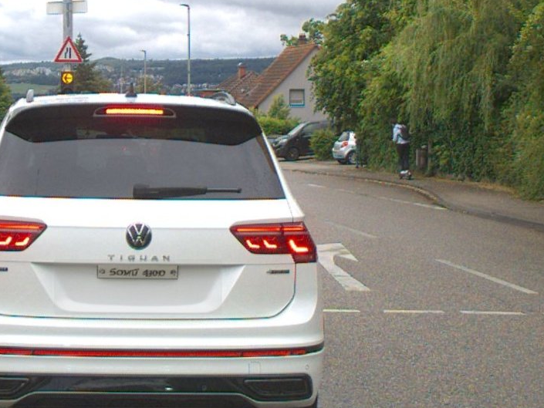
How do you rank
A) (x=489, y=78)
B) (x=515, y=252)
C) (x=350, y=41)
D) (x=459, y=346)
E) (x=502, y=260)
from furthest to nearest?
(x=350, y=41)
(x=489, y=78)
(x=515, y=252)
(x=502, y=260)
(x=459, y=346)

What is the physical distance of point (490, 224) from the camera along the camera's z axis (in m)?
21.6

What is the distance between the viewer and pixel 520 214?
75.5 ft

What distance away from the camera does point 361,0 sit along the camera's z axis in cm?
4869

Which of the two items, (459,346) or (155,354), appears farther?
(459,346)

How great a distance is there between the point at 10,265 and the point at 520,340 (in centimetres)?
535

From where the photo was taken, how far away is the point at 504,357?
29.0 ft

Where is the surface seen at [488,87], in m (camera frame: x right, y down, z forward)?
(5.35, -2.78, 31.71)

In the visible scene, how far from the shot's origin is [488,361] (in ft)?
28.4

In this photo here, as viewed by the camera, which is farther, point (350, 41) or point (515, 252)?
point (350, 41)

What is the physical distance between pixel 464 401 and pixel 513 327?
296 centimetres

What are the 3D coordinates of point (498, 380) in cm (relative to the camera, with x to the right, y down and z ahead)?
(139, 104, 807)

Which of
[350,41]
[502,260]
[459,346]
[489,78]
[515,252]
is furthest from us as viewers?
[350,41]

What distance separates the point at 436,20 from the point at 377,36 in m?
13.9

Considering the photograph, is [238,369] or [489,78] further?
[489,78]

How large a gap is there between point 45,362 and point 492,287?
8110mm

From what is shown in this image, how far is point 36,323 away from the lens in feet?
17.0

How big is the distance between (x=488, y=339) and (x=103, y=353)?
498 centimetres

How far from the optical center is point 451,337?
31.7ft

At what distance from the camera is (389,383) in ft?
25.5

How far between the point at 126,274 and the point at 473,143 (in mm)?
32942

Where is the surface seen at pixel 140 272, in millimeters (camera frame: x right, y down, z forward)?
(-564, 281, 5341)

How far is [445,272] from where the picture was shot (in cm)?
1400
